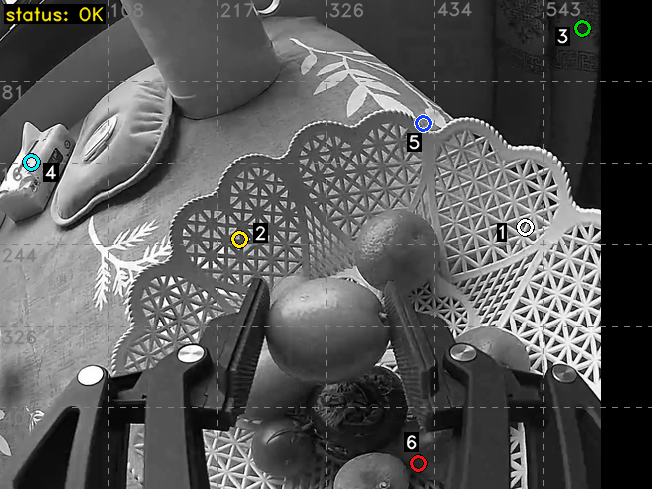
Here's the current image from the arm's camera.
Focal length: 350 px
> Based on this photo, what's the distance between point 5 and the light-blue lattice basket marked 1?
4.7 inches
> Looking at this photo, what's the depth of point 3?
17.1 inches
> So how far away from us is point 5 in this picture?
8.7 inches
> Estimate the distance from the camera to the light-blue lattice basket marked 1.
5.3 inches
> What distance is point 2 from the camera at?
7.3 inches
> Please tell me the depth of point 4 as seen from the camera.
13.5 inches
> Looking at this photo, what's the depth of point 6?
4.1 inches
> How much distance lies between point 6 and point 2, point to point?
5.5 inches
